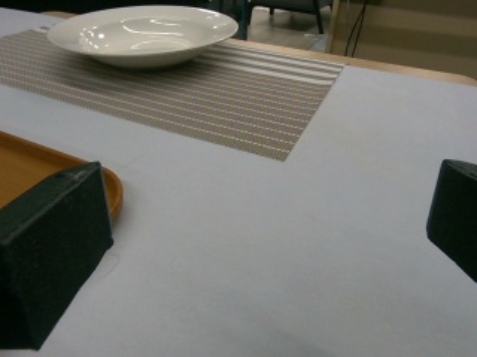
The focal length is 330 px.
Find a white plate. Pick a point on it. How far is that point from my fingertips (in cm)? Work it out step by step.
Where the fingertips would meet: at (271, 197), depth ≈ 11.2 cm
White plate: at (137, 36), depth ≈ 43.3 cm
Forward = object depth − fingertip depth = 43.3 − 11.2 = 32.1 cm
Right of the fingertips ≈ -15.3 cm
Down from the fingertips ≈ -19.7 cm
Total distance = √(forward² + right² + down²) = √(32.1² + (-15.3)² + (-19.7)²) = 40.7 cm
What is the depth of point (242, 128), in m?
0.266
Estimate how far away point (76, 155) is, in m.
0.234
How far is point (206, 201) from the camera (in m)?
0.198
